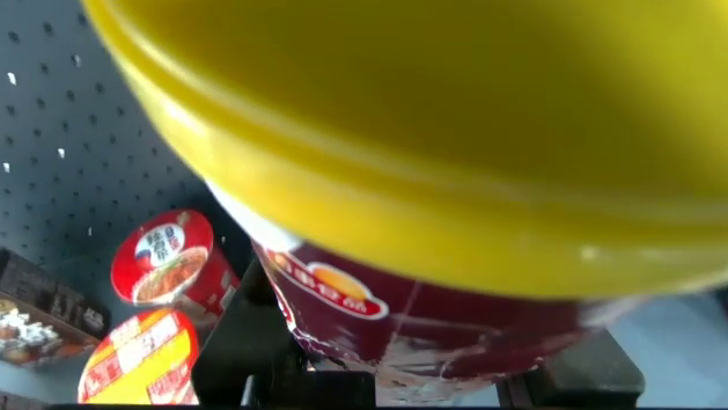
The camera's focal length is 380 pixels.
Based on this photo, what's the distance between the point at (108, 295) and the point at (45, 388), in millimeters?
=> About 103 mm
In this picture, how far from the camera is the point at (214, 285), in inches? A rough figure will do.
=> About 14 in
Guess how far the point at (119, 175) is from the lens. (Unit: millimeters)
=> About 365 mm
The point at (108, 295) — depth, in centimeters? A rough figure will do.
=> About 43 cm
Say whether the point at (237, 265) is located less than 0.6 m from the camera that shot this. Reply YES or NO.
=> YES
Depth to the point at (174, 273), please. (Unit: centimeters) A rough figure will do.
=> About 33 cm
